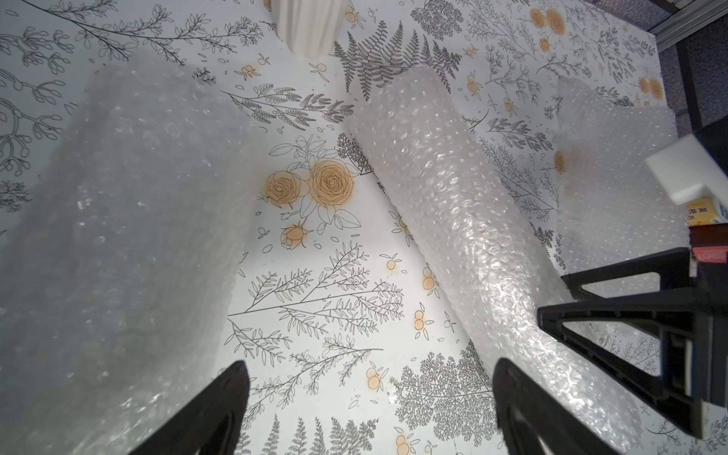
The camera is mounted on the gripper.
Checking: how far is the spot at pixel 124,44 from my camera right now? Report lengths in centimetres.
~18.8 centimetres
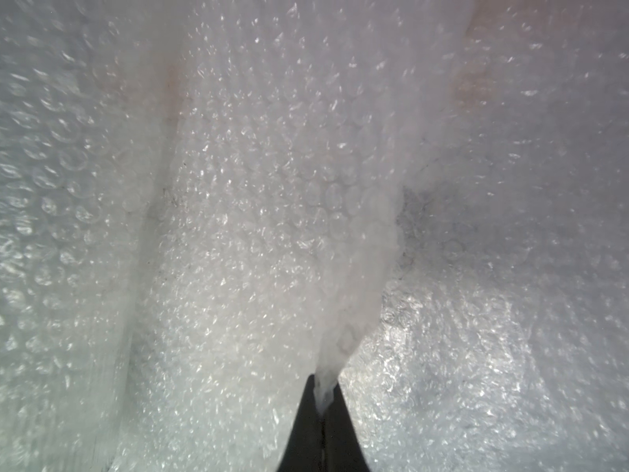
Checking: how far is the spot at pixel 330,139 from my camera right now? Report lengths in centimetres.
~15.2 centimetres
